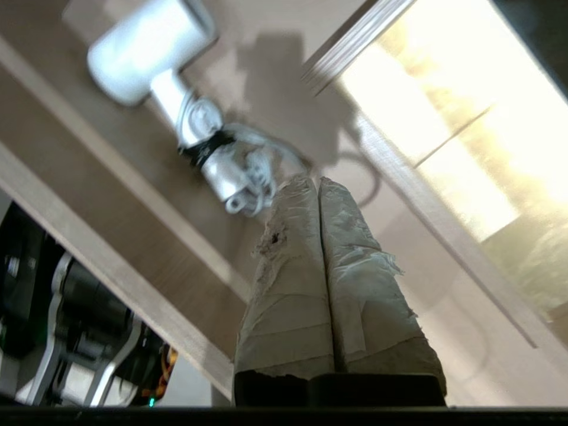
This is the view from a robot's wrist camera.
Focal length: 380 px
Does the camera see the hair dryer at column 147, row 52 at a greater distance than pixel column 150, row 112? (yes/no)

no

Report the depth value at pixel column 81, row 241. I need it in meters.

0.284 m or so.

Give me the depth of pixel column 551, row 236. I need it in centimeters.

It's about 42.8 cm away.

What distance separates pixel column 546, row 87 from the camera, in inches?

Pixel column 546, row 87 sits about 15.5 in away.

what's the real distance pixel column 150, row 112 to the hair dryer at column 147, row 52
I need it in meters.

The distance is about 0.075 m.

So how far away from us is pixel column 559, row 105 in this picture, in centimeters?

39.7 cm from the camera.

